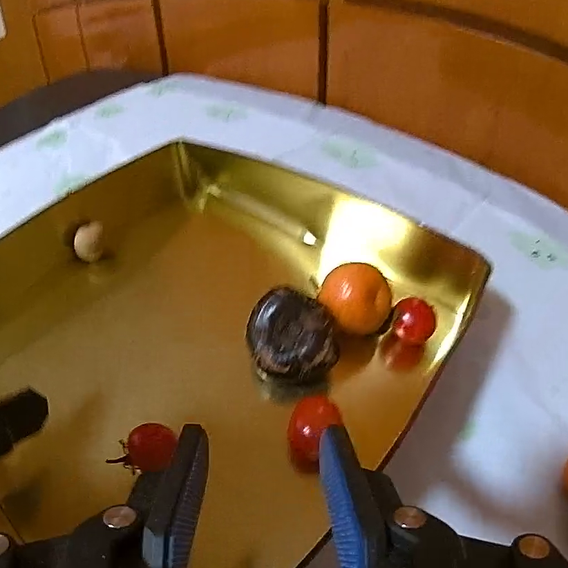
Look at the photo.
Hey, how wide's the dark wrinkled fruit at 289,331?
A: 0.045 m B: 0.071 m
Answer: A
Give the depth of the red tomato at 416,322 relative to the camera.
A: 0.231 m B: 0.139 m
Answer: A
